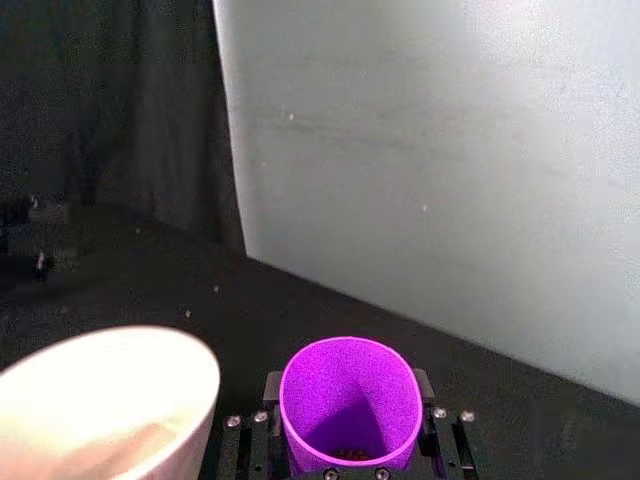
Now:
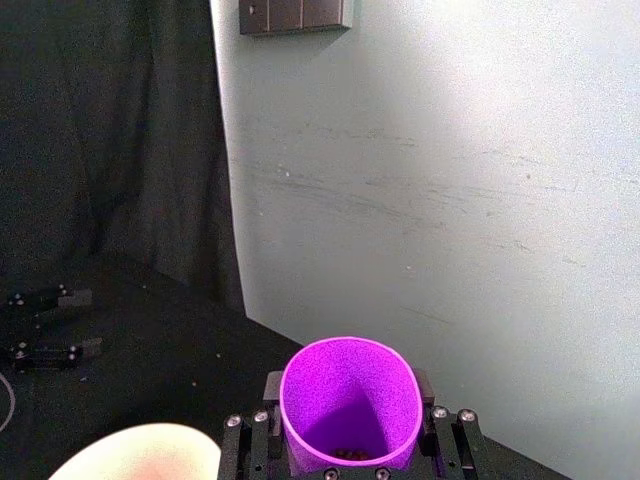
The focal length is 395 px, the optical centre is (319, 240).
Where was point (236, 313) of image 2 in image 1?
[236, 255]
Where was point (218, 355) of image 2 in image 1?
[216, 288]
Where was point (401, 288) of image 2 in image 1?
[416, 232]
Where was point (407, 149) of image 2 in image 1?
[421, 72]
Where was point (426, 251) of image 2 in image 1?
[443, 187]
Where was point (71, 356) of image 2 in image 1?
[39, 265]
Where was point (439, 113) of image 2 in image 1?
[458, 26]
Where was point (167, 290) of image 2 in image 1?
[162, 233]
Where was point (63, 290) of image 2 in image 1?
[35, 203]
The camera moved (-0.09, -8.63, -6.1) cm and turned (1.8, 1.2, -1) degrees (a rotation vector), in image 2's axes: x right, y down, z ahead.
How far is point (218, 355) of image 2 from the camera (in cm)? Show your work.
Match in image 1: (216, 288)
Lens distortion: small
Without the rotation = (216, 288) rotated by (-1.8, -1.2, 1) degrees = (206, 299)
Shift in y = 299 − 355 = -56 px
Pixels from centre = 299 − 240 = 59 px
Depth = (focal length × move down − pixels from centre × move ahead) / shift = (395 × (-8.63) − 59 × (-6.1)) / (-56) = (-3408.85 − (-359.9)) / (-56) = -3048.95 / (-56) = 54.4 cm
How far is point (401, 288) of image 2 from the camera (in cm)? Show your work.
Match in image 1: (416, 232)
Lens distortion: small
Without the rotation = (416, 232) rotated by (-1.8, -1.2, 1) degrees = (407, 246)
Shift in y = 246 − 288 = -42 px
Pixels from centre = 246 − 240 = 6 px
Depth = (focal length × move down − pixels from centre × move ahead) / shift = (395 × (-8.63) − 6 × (-6.1)) / (-42) = (-3408.85 − (-36.6)) / (-42) = -3372.25 / (-42) = 80.3 cm
